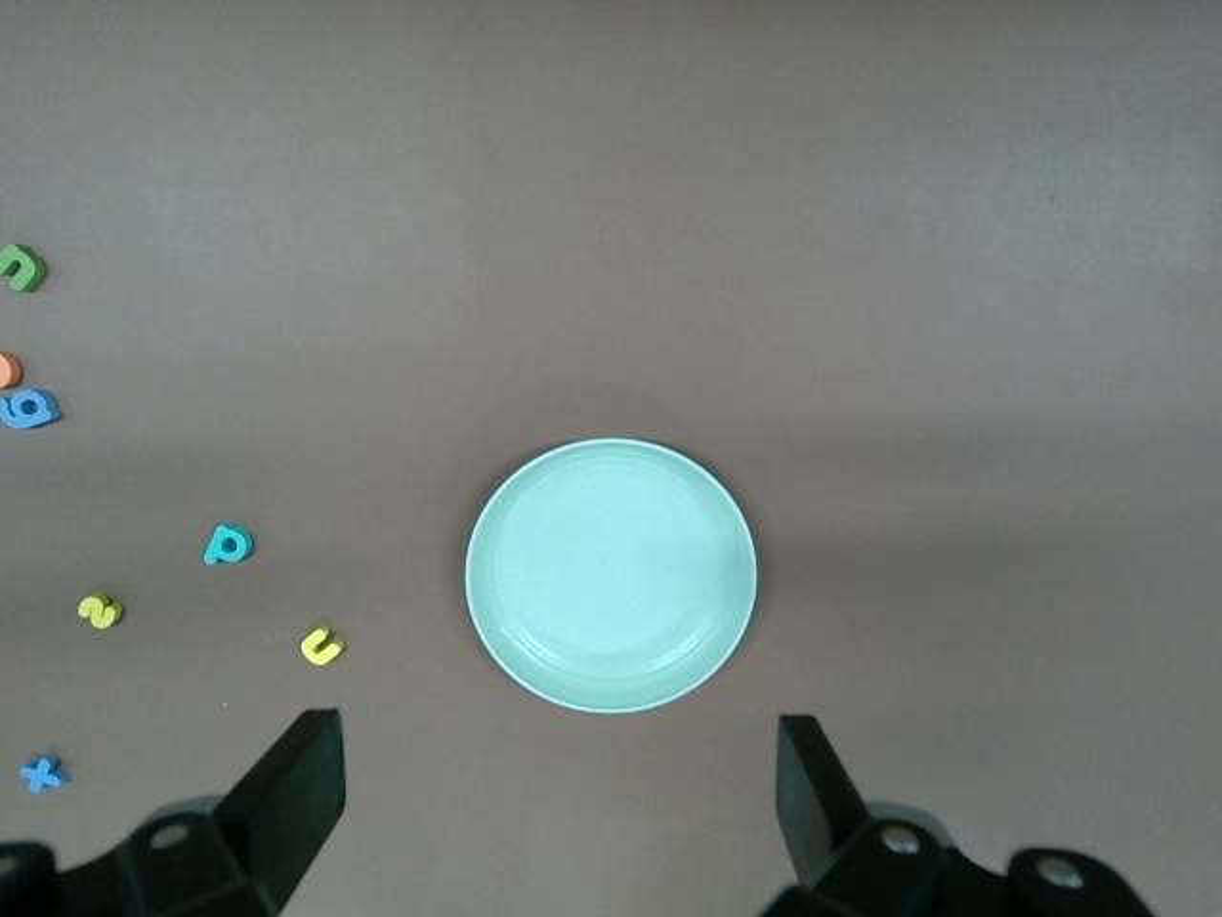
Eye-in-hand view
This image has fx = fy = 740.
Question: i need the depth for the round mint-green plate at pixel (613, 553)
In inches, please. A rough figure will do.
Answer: About 20in from the camera.

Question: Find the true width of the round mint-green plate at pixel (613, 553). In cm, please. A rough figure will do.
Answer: Around 20cm across.

